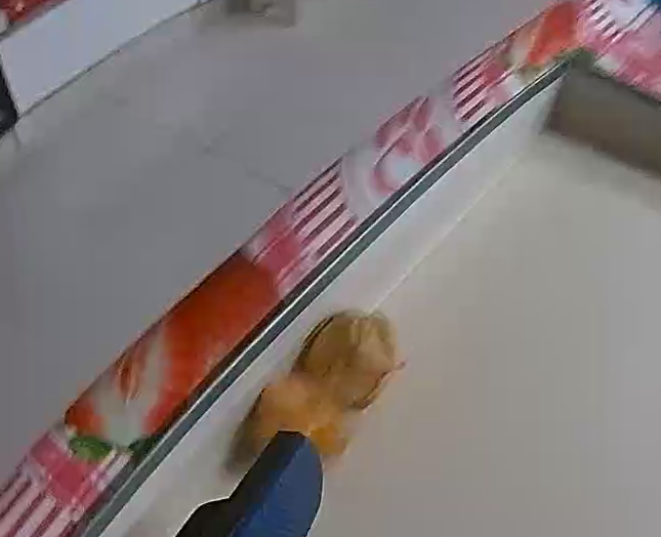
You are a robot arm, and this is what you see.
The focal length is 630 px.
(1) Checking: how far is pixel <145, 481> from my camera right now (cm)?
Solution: Roughly 15.7cm
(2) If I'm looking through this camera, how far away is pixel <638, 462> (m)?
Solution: Roughly 0.172m
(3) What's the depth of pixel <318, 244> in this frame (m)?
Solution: Roughly 0.227m
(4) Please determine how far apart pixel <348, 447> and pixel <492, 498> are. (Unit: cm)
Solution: Roughly 4.6cm
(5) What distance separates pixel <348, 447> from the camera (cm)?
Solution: Roughly 18.9cm
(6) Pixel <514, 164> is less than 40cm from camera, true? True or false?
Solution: True
